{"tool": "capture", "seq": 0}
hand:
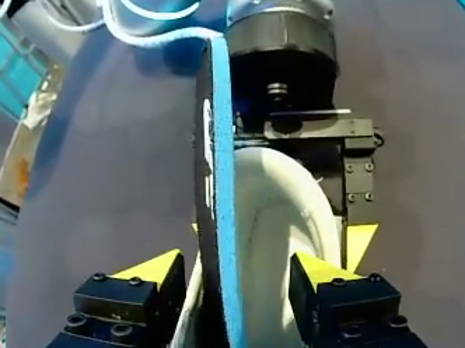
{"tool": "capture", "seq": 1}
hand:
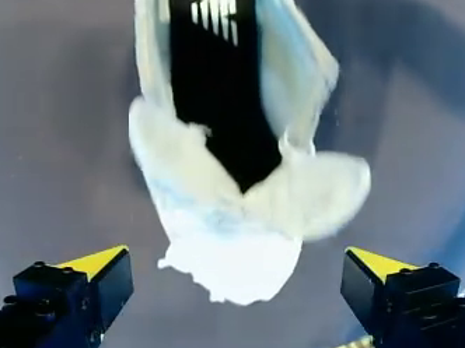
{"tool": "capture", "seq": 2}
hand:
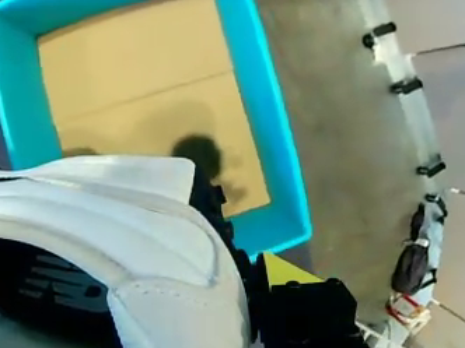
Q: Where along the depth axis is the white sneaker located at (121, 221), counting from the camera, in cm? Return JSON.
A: {"result_cm": 7.7}
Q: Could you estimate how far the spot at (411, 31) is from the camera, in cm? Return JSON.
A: {"result_cm": 108.0}
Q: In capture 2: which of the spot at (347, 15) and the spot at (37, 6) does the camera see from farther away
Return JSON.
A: {"result": "spot at (347, 15)"}
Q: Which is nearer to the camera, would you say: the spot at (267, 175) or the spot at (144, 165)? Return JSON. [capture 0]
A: {"result": "spot at (267, 175)"}
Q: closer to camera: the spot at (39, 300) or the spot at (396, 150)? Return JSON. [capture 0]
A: {"result": "spot at (396, 150)"}
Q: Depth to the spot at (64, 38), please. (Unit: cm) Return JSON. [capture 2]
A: {"result_cm": 35.6}
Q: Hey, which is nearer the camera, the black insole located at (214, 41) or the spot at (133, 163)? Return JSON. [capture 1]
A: {"result": "black insole located at (214, 41)"}
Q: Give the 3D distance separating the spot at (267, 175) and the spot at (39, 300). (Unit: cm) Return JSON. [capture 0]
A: {"result_cm": 31.5}
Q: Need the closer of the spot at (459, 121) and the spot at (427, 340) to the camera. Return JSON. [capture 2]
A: {"result": "spot at (459, 121)"}
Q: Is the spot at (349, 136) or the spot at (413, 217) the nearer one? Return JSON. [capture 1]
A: {"result": "spot at (349, 136)"}
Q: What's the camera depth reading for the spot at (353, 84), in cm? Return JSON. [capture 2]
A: {"result_cm": 129.4}
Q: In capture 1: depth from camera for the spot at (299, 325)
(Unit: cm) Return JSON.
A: {"result_cm": 30.5}
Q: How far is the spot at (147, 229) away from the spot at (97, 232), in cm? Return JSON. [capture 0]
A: {"result_cm": 6.5}
